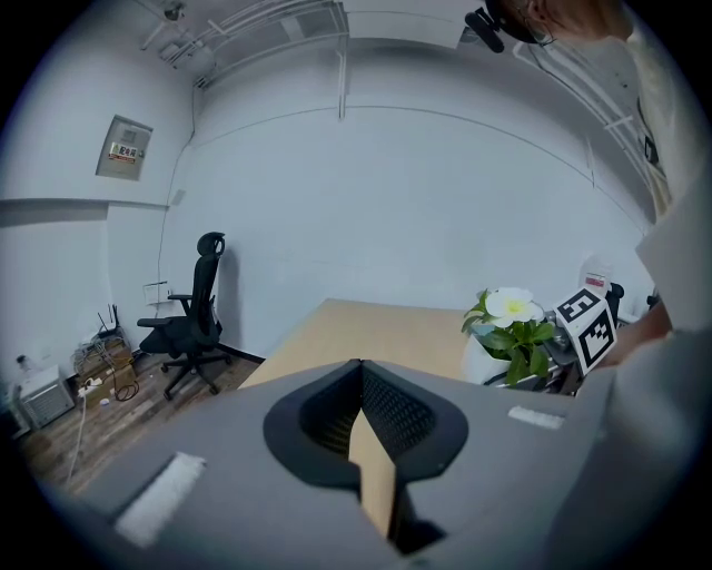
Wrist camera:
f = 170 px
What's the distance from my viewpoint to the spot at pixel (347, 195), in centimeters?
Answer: Approximately 96.5 cm
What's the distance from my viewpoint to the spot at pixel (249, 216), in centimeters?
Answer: Approximately 106.2 cm
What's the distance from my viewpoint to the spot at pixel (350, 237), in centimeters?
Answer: Approximately 101.3 cm
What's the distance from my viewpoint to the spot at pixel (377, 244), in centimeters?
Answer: Approximately 100.0 cm
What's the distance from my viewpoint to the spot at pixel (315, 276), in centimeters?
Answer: Approximately 108.6 cm
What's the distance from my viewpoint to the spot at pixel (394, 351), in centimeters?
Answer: Approximately 51.9 cm
